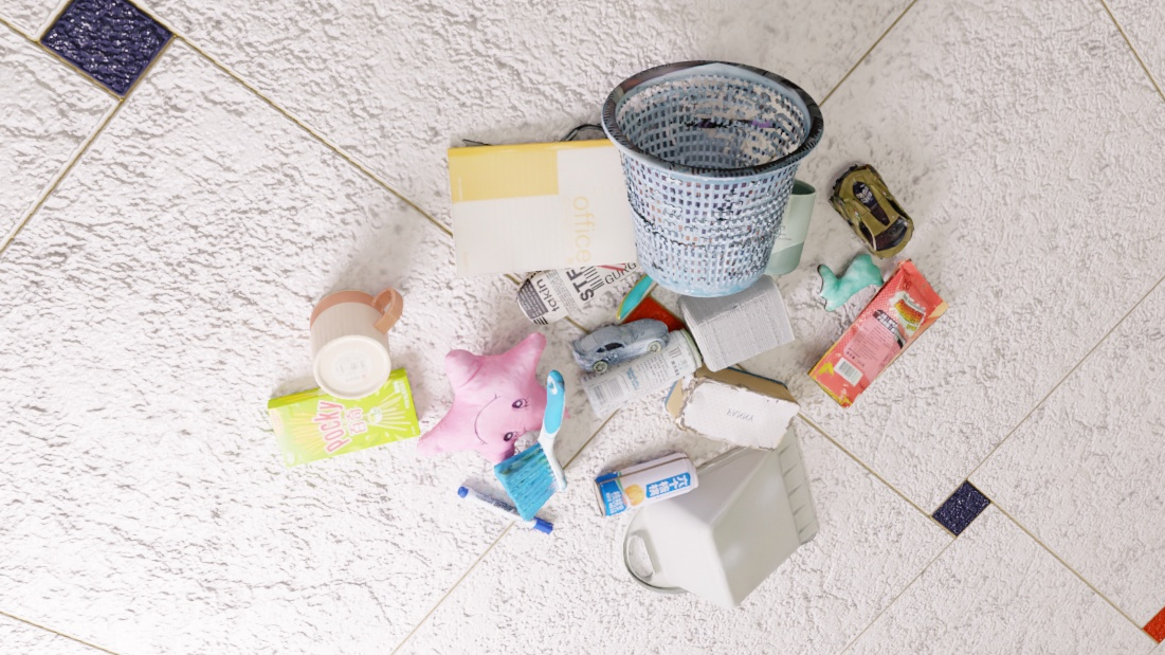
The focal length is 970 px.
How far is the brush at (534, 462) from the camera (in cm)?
113.6
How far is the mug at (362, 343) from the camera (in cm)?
104.7
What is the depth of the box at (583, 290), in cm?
113.5
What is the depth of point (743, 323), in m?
1.163
